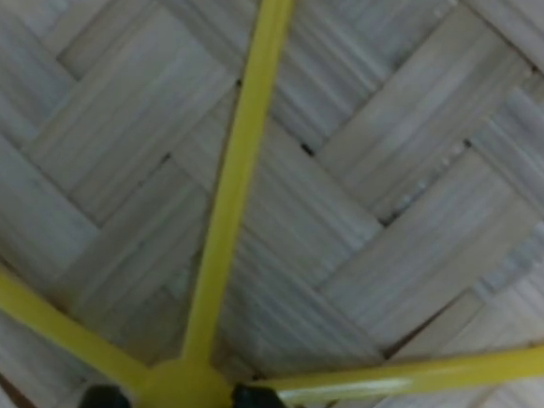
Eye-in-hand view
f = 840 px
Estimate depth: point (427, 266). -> Estimated at 5.0 inches.
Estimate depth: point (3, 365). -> Estimated at 5.0 inches.
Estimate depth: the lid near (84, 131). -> Estimated at 5.0 inches.
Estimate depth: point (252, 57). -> Estimated at 4.8 inches.
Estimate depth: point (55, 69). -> Estimated at 4.9 inches.
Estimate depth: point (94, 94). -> Estimated at 5.0 inches.
